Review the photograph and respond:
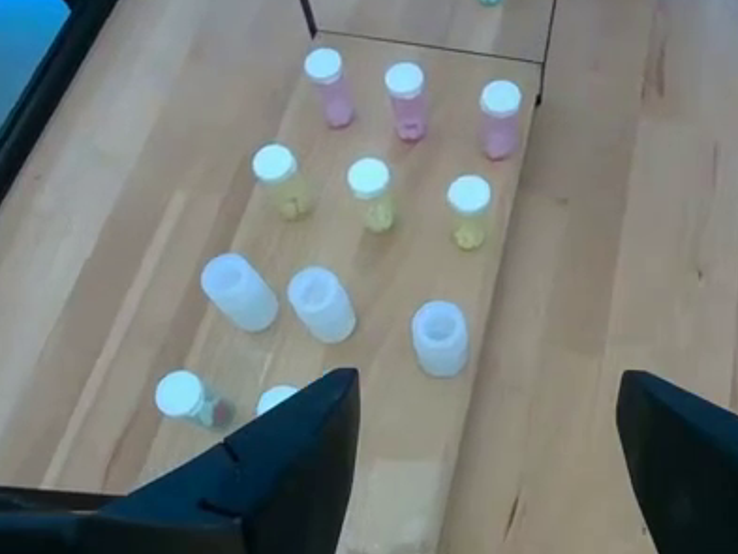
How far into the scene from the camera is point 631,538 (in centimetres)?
38.2

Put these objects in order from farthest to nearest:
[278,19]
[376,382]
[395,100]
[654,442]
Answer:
[278,19] > [395,100] > [376,382] > [654,442]

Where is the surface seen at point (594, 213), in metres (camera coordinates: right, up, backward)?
(0.185, 0.052, -0.483)

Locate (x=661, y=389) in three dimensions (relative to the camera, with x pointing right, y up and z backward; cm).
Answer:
(4.6, -1.7, -8.9)

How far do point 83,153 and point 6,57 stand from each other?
143.8cm

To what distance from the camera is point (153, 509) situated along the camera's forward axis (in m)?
0.06

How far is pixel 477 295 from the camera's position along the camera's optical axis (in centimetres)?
42.2

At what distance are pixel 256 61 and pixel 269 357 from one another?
0.31m

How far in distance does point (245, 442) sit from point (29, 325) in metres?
0.50

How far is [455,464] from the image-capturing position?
0.38 m

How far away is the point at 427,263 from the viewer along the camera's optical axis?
1.435ft

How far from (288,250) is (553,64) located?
303mm

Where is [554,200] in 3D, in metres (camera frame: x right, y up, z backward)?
(0.154, 0.064, -0.493)

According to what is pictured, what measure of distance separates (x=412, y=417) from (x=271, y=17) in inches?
16.89

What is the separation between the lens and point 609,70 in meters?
0.54

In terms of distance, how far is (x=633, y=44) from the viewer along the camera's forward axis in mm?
549

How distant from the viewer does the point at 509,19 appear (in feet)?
1.90

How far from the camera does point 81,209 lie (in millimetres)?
551

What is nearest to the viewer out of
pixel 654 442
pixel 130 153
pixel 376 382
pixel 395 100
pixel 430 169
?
pixel 654 442

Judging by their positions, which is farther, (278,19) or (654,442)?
(278,19)

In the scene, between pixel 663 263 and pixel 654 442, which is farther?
pixel 663 263

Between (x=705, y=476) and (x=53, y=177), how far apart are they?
601 millimetres

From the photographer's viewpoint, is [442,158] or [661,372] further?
[442,158]
